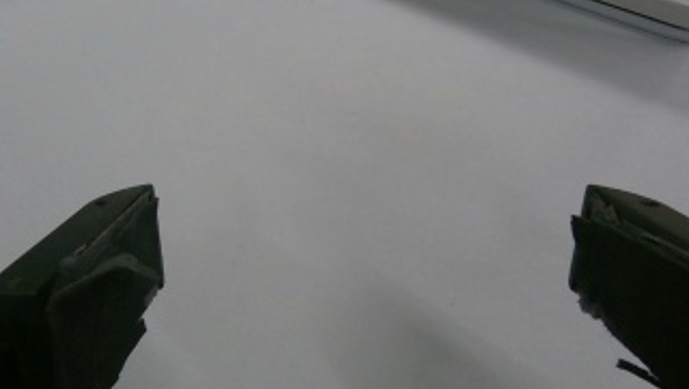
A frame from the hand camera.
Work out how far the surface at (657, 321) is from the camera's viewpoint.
The depth at the surface at (657, 321) is 75 mm.

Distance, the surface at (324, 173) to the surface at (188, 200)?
The vector from the surface at (324, 173) to the surface at (188, 200) has a length of 51 mm.

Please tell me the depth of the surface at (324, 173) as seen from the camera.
The distance from the camera to the surface at (324, 173) comes out to 175 mm.

